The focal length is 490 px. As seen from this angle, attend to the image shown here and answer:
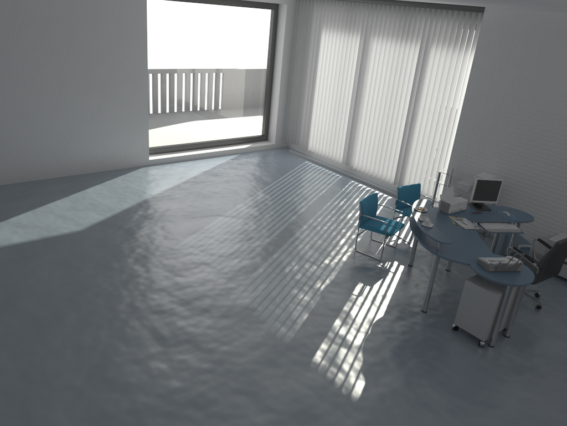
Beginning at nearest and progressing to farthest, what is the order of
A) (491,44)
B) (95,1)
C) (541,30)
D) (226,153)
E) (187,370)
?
(187,370) < (541,30) < (491,44) < (95,1) < (226,153)

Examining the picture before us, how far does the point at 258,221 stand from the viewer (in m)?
7.26

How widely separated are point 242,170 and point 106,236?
3.53 m

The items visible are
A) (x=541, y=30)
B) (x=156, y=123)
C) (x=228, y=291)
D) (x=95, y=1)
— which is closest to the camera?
(x=228, y=291)

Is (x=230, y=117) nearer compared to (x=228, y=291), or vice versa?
(x=228, y=291)

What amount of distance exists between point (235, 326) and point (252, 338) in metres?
0.25

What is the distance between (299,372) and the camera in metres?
4.36

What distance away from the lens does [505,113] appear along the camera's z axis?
23.1 feet

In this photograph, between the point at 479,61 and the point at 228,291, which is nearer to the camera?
the point at 228,291

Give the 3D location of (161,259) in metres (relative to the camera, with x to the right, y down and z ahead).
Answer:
(-1.48, 0.57, 5.96)

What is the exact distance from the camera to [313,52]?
32.2 feet

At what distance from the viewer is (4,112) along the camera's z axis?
7.29 metres

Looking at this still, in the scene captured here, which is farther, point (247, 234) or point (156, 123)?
point (156, 123)

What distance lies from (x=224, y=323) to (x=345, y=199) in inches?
162

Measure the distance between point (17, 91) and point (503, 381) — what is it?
7.38 metres

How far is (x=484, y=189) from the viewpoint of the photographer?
6303 millimetres

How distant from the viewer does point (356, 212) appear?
7.94m

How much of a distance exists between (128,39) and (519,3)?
589cm

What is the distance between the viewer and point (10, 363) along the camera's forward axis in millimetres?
4132

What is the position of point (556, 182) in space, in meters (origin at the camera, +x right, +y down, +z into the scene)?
(3.71, -0.41, 6.67)

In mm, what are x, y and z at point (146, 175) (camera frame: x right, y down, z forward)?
(-2408, -667, 8629)

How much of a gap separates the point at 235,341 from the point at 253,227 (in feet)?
8.55

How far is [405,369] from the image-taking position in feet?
14.8
